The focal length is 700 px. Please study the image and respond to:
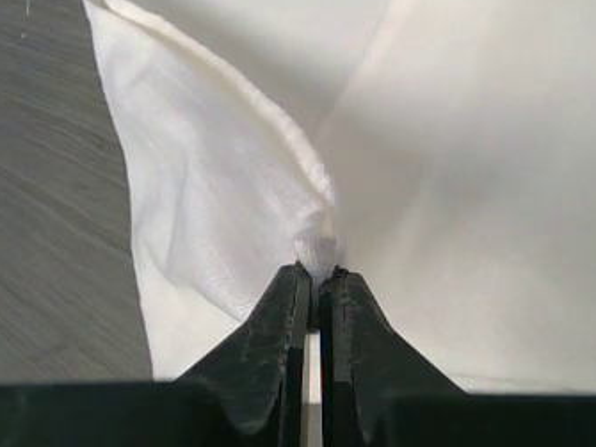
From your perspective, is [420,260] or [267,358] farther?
[420,260]

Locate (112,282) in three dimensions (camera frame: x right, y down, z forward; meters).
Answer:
(-0.097, 0.031, 0.374)

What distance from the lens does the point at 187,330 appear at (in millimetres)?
307

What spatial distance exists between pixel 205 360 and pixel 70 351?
33.2cm

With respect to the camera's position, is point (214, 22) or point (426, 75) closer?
point (426, 75)

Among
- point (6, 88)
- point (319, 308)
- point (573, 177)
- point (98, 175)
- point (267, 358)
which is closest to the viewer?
point (267, 358)

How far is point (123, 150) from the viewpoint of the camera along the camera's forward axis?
33.6 centimetres

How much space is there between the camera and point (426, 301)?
240 millimetres

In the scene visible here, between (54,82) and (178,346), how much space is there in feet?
0.64

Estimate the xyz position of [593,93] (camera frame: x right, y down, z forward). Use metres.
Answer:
(0.087, -0.038, 0.200)

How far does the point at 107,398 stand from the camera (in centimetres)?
3.6

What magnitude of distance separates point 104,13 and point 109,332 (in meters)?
0.16

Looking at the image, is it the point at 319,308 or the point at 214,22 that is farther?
the point at 214,22

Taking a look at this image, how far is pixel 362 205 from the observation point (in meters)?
0.26

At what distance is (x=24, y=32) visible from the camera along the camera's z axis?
438 mm

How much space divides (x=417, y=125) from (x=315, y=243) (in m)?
0.10

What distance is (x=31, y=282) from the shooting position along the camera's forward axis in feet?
1.42

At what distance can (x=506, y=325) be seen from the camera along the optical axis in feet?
0.72

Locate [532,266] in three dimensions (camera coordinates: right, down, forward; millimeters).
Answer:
(74, 13, 216)

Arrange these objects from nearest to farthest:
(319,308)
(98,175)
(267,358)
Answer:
(267,358) → (319,308) → (98,175)

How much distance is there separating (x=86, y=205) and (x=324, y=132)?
0.578 feet

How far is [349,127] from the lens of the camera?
0.26 meters

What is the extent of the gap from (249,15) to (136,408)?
0.28 meters
